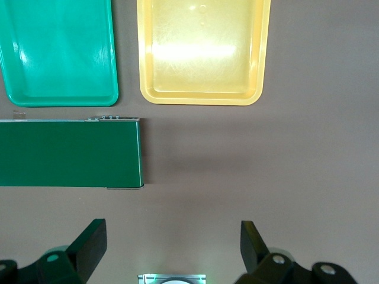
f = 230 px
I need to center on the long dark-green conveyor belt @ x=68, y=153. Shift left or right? Left
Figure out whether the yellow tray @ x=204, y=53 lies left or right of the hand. Right
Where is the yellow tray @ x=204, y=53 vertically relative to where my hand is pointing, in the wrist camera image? 215 mm up
